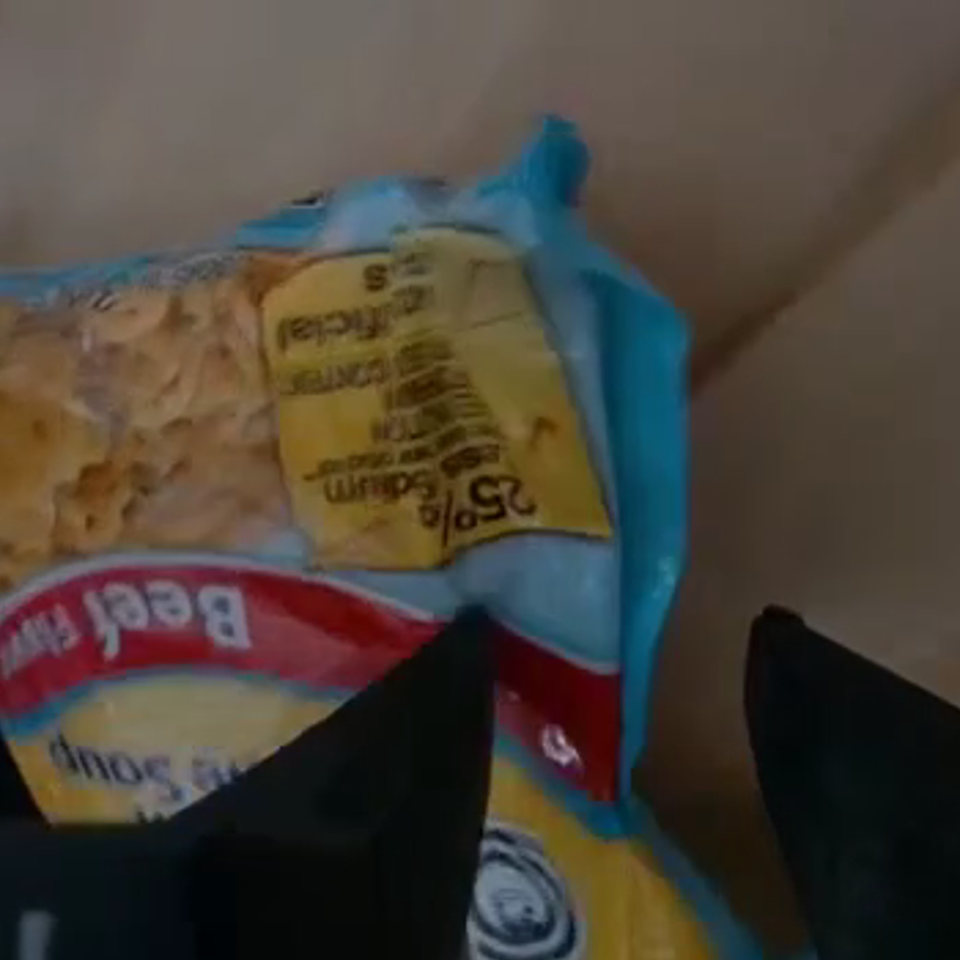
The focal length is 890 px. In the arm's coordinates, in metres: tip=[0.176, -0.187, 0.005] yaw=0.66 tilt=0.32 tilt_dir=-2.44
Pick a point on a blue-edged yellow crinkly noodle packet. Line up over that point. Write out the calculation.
Blue-edged yellow crinkly noodle packet: at (264, 442)
Going straight down, the gripper lands at: (632, 656)
Gap right in the image ≈ -0.045 m
Gap up in the image ≈ 0.025 m
Image right, in the arm's axes = (cos(yaw), sin(yaw)) = (cos(0.66), sin(0.66)) = (0.790, 0.613)
Image up, in the arm's axes = (-sin(yaw), cos(yaw)) = (-0.613, 0.790)
Move = gap right * image right + gap up * image up = -0.045 * (0.790, 0.613) + 0.025 * (-0.613, 0.790) = (-0.051, -0.008) m
Goal = tip + move = (0.176, -0.187) + (-0.051, -0.008) = (0.125, -0.195) m
Length of the move = sqrt((-0.051)^2 + (-0.008)^2) = 0.052 m
Lined up to begin with (within 0.02 m)? 0.052 >= 0.02, so no
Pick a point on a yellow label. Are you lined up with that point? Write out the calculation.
Yellow label: at (437, 462)
Going straight down, the gripper lands at: (632, 656)
Gap right in the image ≈ -0.022 m
Gap up in the image ≈ 0.025 m
Image right, in the arm's axes = (cos(yaw), sin(yaw)) = (cos(0.66), sin(0.66)) = (0.790, 0.613)
Image up, in the arm's axes = (-sin(yaw), cos(yaw)) = (-0.613, 0.790)
Move = gap right * image right + gap up * image up = -0.022 * (0.790, 0.613) + 0.025 * (-0.613, 0.790) = (-0.033, 0.006) m
Goal = tip + move = (0.176, -0.187) + (-0.033, 0.006) = (0.143, -0.181) m
Length of the move = sqrt((-0.033)^2 + 0.006^2) = 0.034 m
Lined up (within 0.02 m)? 0.034 >= 0.02, so no
